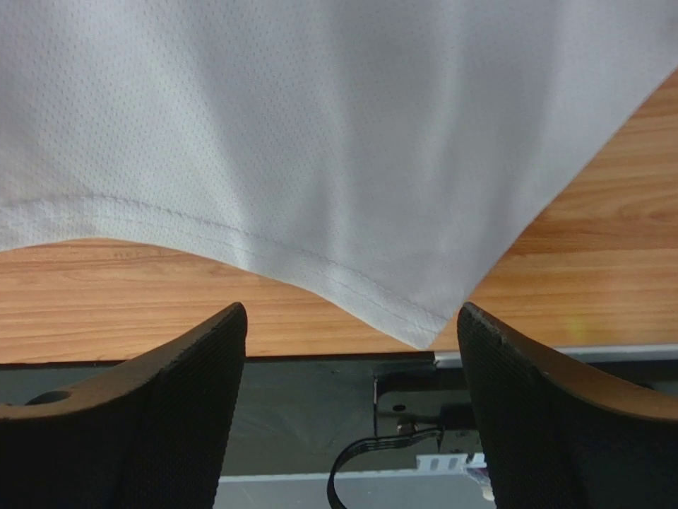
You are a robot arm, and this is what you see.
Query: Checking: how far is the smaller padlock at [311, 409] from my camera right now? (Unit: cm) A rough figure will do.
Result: No smaller padlock in view, so I can't say.
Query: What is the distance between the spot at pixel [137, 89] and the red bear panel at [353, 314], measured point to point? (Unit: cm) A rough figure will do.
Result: No red bear panel in view, so I can't say.
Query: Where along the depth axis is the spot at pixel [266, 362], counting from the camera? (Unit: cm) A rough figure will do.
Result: 20 cm
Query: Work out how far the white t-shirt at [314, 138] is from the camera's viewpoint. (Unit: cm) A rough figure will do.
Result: 12 cm
